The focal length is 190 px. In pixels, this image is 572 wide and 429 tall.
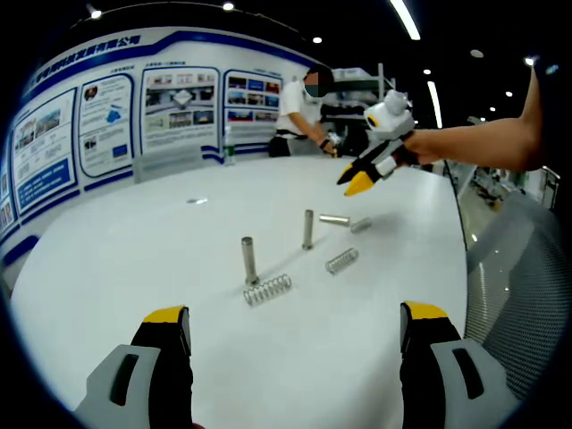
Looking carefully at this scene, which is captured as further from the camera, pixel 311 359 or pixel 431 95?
pixel 431 95

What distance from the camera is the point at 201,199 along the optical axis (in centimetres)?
47.4

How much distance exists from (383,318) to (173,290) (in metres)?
0.24

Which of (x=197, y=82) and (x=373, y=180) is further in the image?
(x=197, y=82)

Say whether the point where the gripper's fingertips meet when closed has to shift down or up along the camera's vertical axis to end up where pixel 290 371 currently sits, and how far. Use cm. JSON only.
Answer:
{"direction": "down", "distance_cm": 6.1}

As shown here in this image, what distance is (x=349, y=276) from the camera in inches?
8.68

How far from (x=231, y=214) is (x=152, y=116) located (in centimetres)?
193.9

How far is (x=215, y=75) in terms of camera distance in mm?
1626

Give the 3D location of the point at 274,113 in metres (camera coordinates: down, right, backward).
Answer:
(-1.515, -0.227, -2.411)

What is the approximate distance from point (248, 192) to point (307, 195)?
169 millimetres

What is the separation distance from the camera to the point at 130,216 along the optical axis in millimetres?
367

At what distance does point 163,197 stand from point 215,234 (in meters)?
0.36

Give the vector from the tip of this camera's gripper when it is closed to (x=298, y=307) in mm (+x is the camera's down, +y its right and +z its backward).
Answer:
(31, 4, -64)

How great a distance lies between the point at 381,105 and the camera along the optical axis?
0.24 m

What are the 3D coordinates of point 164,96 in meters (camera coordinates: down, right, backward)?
(-1.296, -1.337, -1.348)

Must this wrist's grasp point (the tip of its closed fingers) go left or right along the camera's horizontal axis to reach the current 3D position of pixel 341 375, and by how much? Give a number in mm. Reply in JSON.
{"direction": "right", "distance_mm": 37}

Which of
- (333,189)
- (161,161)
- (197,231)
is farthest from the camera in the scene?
(161,161)

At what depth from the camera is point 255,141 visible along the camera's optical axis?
2372 mm

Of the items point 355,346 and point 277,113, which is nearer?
point 355,346

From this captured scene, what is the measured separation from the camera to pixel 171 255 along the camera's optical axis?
245mm

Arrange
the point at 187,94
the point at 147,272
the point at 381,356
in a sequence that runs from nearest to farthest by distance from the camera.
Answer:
the point at 381,356
the point at 147,272
the point at 187,94

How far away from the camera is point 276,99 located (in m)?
2.34

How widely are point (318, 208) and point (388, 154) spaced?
203 mm

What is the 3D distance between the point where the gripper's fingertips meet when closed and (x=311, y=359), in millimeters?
59

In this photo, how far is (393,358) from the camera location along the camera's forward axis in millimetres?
113

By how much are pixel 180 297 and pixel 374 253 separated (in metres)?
0.27

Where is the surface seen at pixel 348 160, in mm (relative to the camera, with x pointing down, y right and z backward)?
(-434, 421, -1299)
